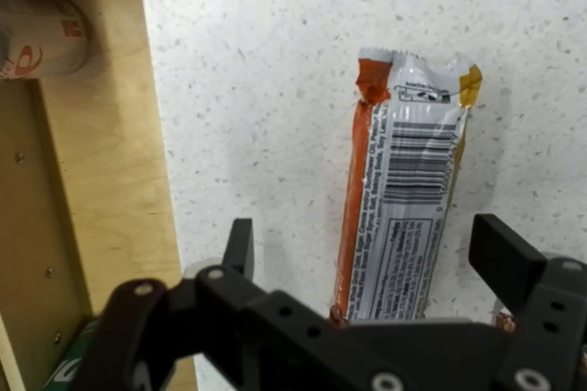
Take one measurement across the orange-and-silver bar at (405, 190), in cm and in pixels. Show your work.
Real size ≈ 4.0 cm
Edges: (347, 184), (451, 196)
Size in pixels = √((451 - 347)² + (196 - 184)²) = 105 px
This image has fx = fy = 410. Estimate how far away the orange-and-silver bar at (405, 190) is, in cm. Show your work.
Depth = focal length · real size / size in pixels = 410 · 4.0 / 105 = 15.6 cm
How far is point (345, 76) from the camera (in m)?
0.167
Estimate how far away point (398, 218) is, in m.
0.159
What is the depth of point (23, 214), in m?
0.315
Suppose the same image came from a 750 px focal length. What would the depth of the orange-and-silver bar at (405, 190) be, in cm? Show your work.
Depth = focal length · real size / size in pixels = 750 · 4.0 / 105 = 28.6 cm
